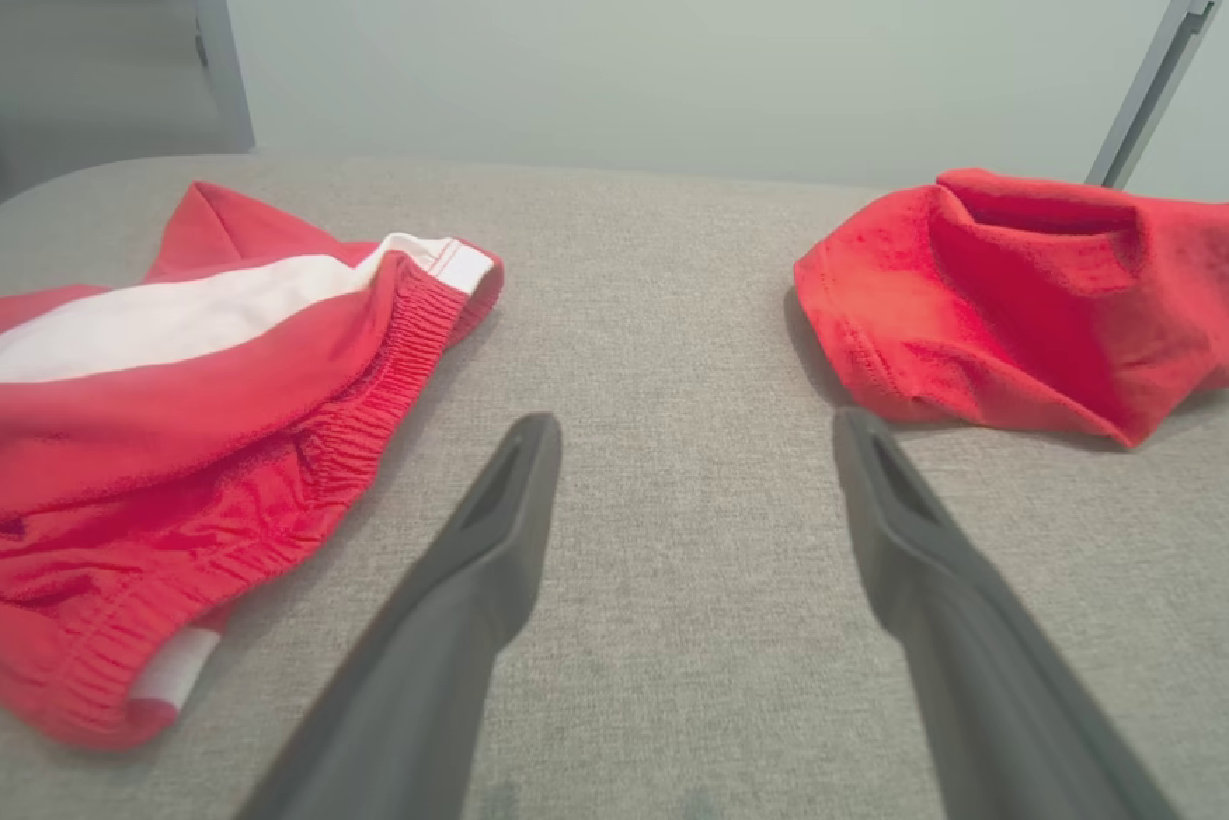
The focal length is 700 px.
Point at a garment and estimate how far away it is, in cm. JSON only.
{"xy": [1029, 303], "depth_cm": 27.2}
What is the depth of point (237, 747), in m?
0.154
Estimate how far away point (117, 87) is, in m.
1.537
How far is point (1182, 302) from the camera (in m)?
0.249
